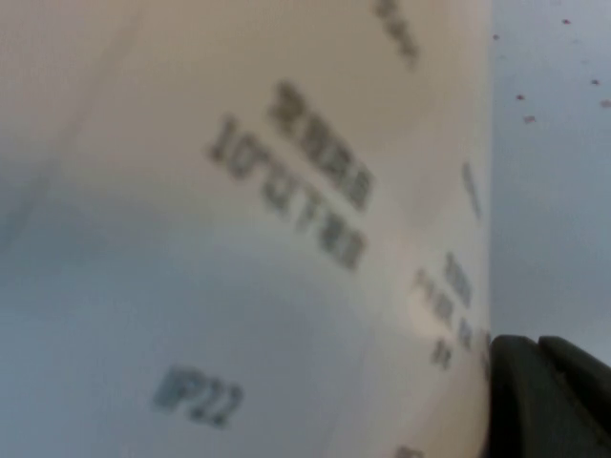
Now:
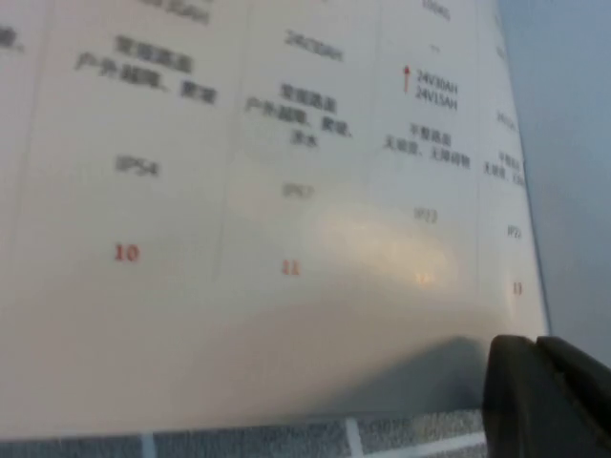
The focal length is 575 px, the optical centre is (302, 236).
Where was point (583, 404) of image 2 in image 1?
on the gripper
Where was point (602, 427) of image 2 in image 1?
on the gripper
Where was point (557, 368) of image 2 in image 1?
on the gripper
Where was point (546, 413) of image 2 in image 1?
on the gripper
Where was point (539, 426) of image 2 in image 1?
on the gripper
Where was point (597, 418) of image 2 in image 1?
on the gripper
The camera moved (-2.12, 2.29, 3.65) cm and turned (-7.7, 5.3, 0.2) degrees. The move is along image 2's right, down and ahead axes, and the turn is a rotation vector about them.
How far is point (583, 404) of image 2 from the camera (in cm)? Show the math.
Same point in image 1: it moves with the camera, so can't triangulate
Depth by eye: about 8.6 cm
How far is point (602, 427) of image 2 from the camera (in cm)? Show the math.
Same point in image 1: it moves with the camera, so can't triangulate
Depth by eye: about 8.0 cm
